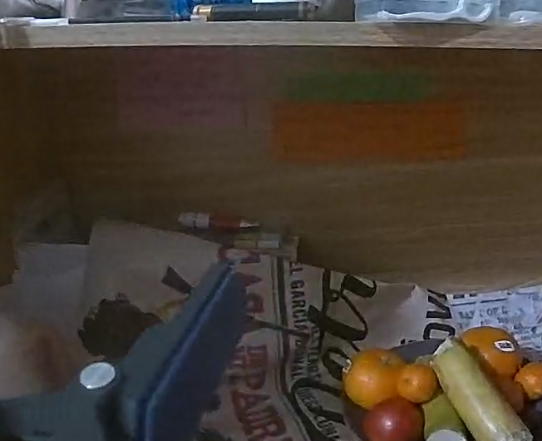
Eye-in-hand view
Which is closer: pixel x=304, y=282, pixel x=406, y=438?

Pixel x=406, y=438.

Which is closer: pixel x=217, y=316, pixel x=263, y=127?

Pixel x=217, y=316.

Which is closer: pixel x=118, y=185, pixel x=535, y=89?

Pixel x=535, y=89.

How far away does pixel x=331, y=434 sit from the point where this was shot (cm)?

42.6cm.

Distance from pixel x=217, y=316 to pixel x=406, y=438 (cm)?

32.2cm.

